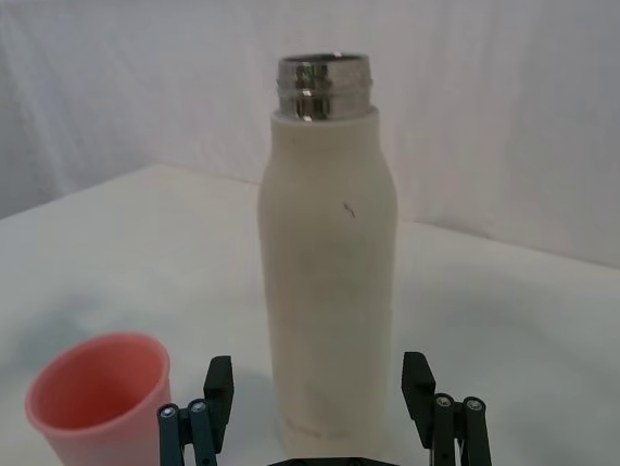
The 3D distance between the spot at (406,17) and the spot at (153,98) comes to 0.44 metres.
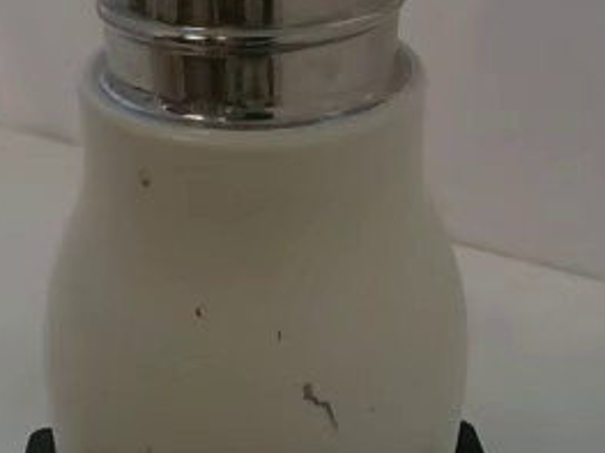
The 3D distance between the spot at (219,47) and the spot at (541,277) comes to 0.36 metres.
